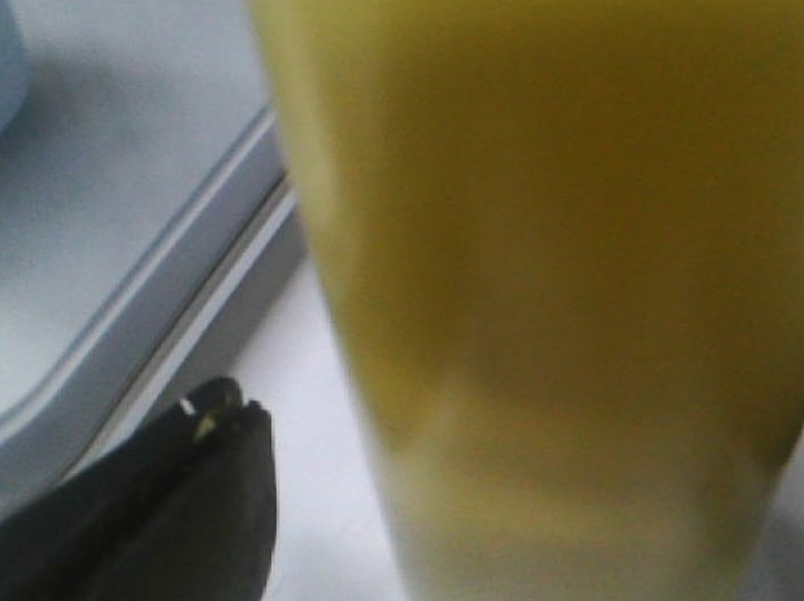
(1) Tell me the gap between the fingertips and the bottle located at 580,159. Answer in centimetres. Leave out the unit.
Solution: 6.3
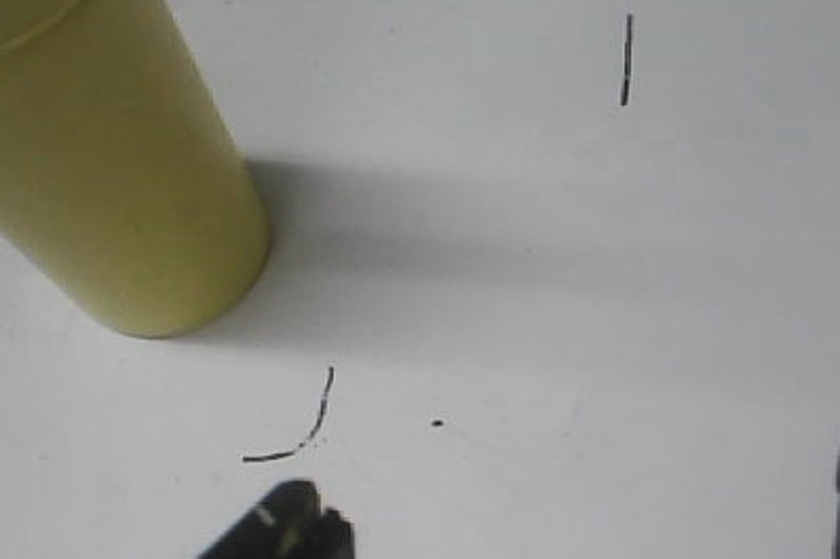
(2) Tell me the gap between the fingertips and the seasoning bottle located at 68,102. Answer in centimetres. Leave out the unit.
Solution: 15.3
